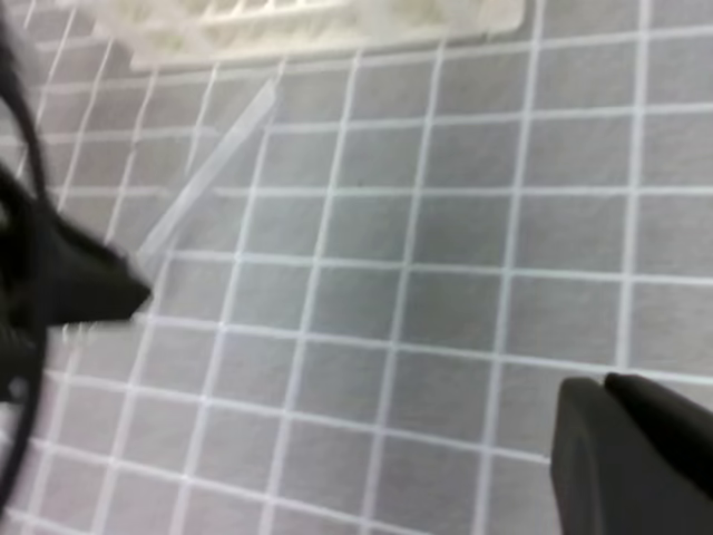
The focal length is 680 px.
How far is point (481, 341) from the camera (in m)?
0.293
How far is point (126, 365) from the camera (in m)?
0.367
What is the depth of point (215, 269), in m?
0.364
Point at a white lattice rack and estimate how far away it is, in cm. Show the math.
Location: (164, 30)
Edge pixels: (109, 32), (505, 32)
Size in pixels = 505 - 109 = 396 px
Physical size: about 22.9 cm
Distance = focal length * physical size / size in pixels = 680 * 22.9 / 396 = 39.3 cm
